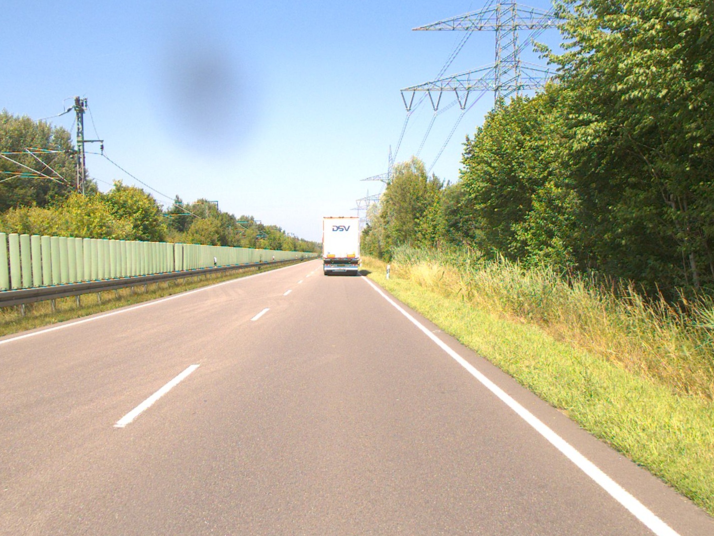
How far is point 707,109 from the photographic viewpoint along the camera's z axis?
11.8 m

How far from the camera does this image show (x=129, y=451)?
632 cm

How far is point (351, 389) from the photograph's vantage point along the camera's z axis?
9.26 m

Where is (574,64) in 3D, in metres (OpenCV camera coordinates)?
(4.70, -4.19, 17.36)

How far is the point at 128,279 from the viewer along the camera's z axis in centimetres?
2640

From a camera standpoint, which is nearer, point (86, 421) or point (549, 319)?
point (86, 421)

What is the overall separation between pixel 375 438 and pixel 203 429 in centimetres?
154

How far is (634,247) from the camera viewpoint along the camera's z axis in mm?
18267

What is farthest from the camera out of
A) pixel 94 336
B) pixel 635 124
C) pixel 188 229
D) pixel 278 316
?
pixel 188 229

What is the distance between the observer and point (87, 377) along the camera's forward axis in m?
10.1

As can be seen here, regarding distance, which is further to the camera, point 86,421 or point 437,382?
point 437,382

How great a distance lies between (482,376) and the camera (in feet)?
33.7

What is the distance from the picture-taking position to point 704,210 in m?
13.7

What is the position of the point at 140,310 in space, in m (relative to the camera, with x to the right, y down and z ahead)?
(-5.96, 1.12, 22.08)

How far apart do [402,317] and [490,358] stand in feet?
24.9

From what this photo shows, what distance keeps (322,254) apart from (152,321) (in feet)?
119

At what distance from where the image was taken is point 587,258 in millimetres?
24221

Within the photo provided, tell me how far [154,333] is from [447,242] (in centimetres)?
3317

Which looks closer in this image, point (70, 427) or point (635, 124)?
point (70, 427)

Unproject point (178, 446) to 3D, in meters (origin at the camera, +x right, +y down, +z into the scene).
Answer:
(-1.43, 1.36, 6.44)

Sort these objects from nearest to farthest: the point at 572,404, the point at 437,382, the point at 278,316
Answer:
the point at 572,404 < the point at 437,382 < the point at 278,316

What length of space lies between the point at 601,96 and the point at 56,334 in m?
12.3

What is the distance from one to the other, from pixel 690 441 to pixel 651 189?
38.1ft
